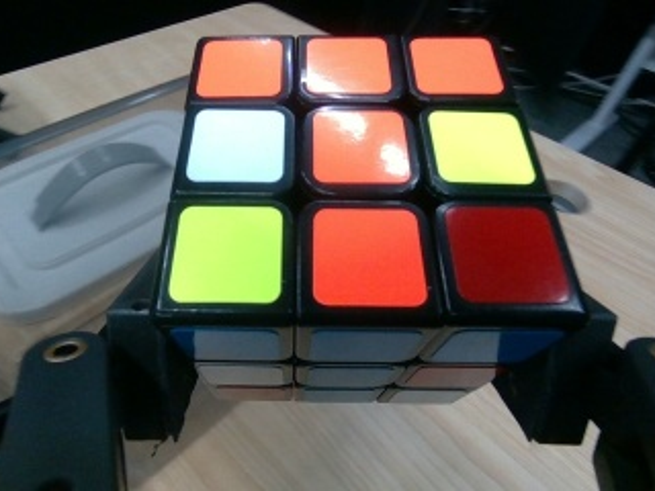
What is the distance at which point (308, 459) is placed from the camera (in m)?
0.255

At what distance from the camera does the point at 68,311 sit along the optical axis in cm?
29.8

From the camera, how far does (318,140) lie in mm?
63

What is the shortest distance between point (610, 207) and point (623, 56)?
1.828m

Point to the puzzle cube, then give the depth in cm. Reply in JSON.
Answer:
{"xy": [371, 193], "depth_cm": 6.0}

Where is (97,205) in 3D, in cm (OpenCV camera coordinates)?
(-19.8, -3.4, 36.6)

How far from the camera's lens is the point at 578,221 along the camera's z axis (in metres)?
0.422

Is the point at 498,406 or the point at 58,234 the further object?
the point at 58,234

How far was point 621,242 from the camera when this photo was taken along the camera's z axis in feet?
1.342

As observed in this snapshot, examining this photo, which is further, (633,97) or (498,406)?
(633,97)

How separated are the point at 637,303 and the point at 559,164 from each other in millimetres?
176

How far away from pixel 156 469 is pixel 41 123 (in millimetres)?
380

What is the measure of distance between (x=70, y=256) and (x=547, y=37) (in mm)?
1888

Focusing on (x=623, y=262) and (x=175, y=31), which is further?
(x=175, y=31)

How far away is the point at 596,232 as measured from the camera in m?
0.415

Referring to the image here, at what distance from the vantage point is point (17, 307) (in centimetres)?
29.0

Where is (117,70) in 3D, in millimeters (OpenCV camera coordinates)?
(-257, -215, 523)

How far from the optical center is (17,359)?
270mm
